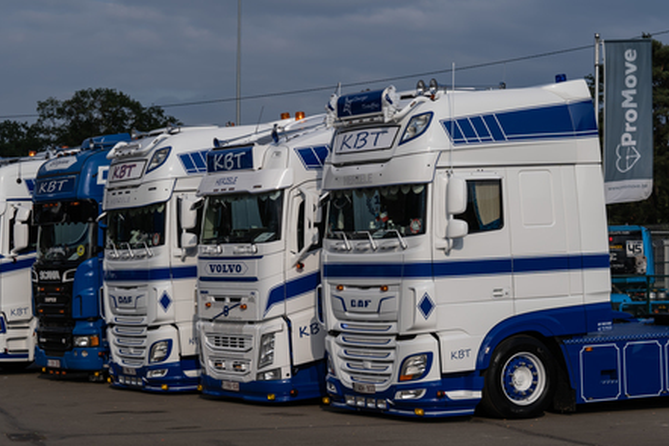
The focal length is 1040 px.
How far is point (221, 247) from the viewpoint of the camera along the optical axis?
46.7 ft

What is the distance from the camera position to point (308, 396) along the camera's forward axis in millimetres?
13917

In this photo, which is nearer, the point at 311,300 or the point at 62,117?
the point at 311,300

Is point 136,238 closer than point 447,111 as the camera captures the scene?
No

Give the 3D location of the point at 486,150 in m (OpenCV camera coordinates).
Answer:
(1.81, -0.87, 12.31)

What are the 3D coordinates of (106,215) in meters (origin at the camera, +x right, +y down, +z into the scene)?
(-3.70, -0.12, 17.08)

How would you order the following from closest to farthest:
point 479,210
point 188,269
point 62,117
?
point 479,210 < point 188,269 < point 62,117

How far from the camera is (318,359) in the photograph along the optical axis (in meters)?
13.9

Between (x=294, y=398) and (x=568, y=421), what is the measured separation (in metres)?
3.63

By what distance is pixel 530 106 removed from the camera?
12722 millimetres

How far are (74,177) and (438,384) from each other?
8661mm

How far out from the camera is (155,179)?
15993 millimetres

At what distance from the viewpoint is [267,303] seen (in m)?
13.6

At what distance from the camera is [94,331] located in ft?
57.3

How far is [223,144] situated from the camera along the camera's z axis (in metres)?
15.5

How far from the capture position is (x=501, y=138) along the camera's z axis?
12.4m

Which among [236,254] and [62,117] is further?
[62,117]

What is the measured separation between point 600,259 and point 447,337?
7.82 ft

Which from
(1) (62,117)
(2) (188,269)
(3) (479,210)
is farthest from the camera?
(1) (62,117)

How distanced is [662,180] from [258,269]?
58071 mm

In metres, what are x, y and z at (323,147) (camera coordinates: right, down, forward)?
(-0.15, -1.04, 14.33)

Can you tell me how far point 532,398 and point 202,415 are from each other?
13.9 feet

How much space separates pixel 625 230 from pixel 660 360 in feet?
43.4
